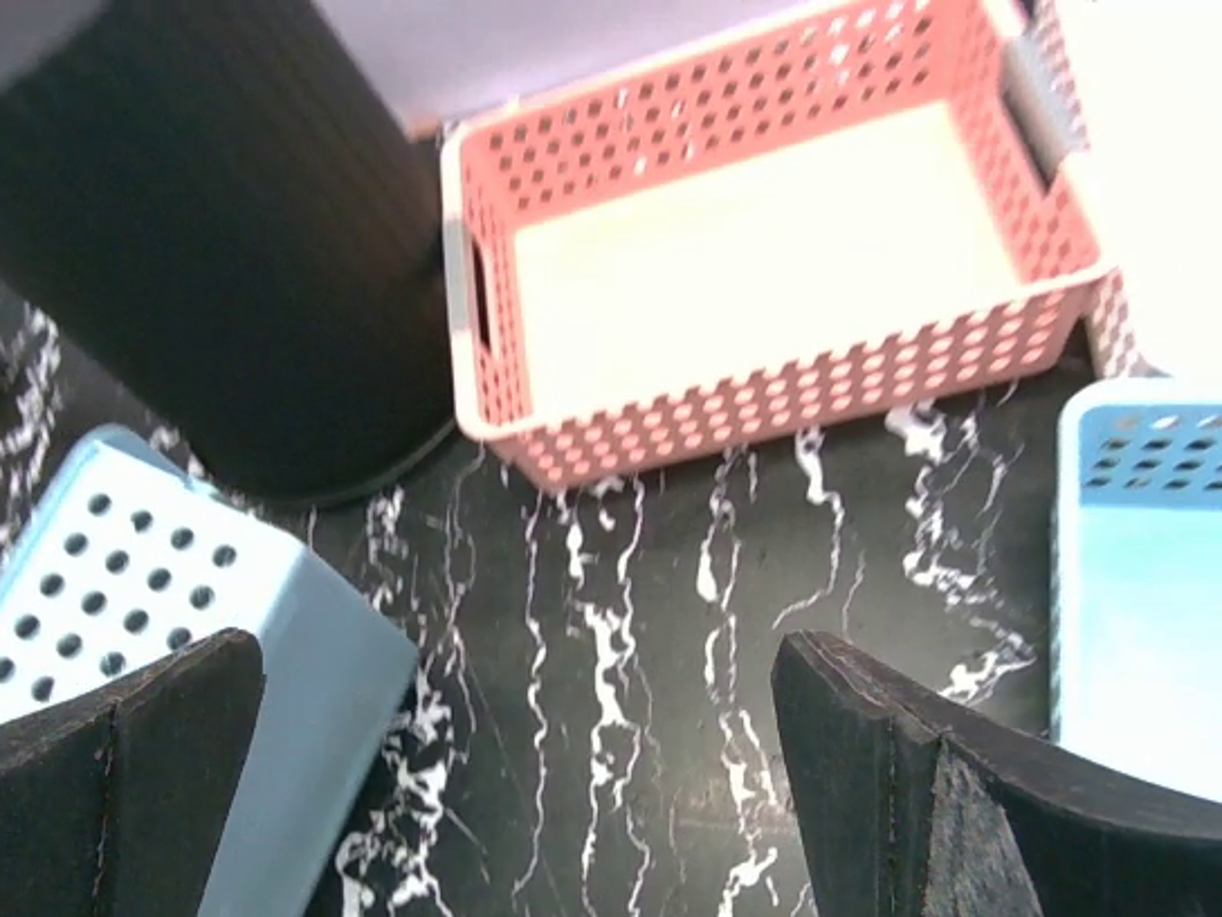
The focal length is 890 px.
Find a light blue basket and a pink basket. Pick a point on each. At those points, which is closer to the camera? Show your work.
Light blue basket: at (1169, 484), depth ≈ 37.2 cm
Pink basket: at (782, 225), depth ≈ 50.5 cm
Compare the depths: 37.2 < 50.5
Answer: light blue basket
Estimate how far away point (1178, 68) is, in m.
0.462
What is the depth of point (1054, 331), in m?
0.395
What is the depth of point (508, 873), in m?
0.417
